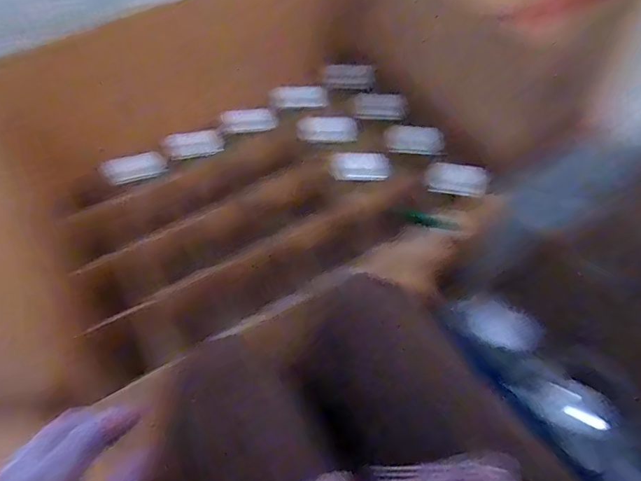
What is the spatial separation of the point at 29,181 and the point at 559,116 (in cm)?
135.8

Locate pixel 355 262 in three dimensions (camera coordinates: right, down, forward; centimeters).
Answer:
(5.2, 3.6, 65.1)

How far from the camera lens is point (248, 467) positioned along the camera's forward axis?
0.518m

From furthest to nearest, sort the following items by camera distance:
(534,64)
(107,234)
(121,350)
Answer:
(534,64), (107,234), (121,350)

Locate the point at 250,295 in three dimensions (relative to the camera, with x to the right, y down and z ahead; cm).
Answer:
(-11.1, 8.8, 66.0)

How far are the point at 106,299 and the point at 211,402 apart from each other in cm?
26.6

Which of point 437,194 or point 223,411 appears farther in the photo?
point 437,194

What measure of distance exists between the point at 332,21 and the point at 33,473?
1.488 meters

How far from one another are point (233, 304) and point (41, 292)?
0.970 ft

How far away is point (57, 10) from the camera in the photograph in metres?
2.105

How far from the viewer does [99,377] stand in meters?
0.608

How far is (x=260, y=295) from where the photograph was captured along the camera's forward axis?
66.0 centimetres

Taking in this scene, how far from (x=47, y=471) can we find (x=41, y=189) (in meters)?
0.554

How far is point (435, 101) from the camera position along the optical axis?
4.901ft

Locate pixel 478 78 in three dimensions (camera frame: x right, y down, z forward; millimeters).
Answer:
(491, -504, 1367)

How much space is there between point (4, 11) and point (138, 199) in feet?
6.450

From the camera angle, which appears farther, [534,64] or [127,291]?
[534,64]

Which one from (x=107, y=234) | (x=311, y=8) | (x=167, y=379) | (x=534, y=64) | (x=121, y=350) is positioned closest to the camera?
(x=167, y=379)

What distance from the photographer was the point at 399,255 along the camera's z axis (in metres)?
0.636

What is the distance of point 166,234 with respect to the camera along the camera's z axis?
0.734 metres

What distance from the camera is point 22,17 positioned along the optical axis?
2035 millimetres

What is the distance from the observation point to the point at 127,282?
69.1cm

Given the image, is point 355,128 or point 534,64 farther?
point 534,64
